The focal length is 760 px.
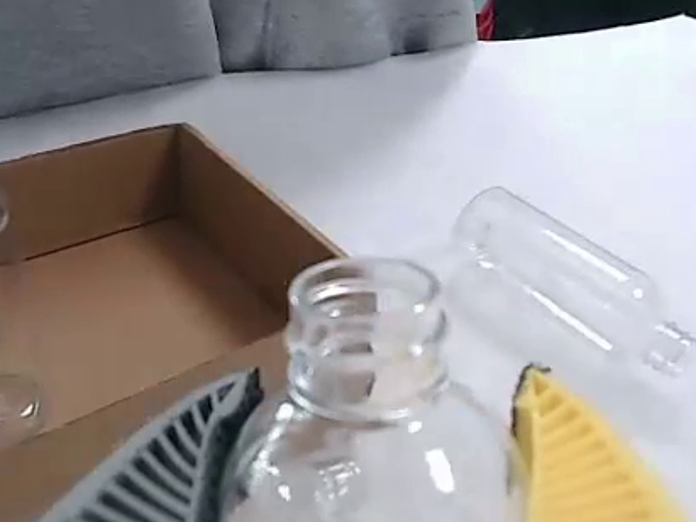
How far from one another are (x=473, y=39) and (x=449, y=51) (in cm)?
2.0

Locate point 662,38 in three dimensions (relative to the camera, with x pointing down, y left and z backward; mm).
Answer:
(-190, -268, -649)

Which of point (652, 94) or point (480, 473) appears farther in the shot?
point (652, 94)

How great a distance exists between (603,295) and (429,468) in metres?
0.281

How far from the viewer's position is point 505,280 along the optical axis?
36.1 centimetres

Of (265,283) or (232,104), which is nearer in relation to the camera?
(265,283)

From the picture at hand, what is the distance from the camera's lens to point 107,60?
0.420m

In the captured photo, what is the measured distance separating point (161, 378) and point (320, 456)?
0.212 metres

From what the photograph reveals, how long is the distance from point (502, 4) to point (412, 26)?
165.5 centimetres

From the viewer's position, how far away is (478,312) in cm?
34.1

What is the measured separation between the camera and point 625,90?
21.83 inches

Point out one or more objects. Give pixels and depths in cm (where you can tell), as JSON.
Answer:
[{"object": "cardboard box", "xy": [122, 290], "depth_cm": 33.7}, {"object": "clear open-necked bottle", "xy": [366, 475]}]

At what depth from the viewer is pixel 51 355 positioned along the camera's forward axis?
0.303 metres

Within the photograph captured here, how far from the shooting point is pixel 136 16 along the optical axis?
40.3 centimetres

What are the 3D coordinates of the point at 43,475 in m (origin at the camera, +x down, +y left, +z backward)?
(0.060, 0.085, -0.216)

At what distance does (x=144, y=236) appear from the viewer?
0.370m

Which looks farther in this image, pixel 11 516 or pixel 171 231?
pixel 171 231

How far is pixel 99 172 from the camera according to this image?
0.345 meters
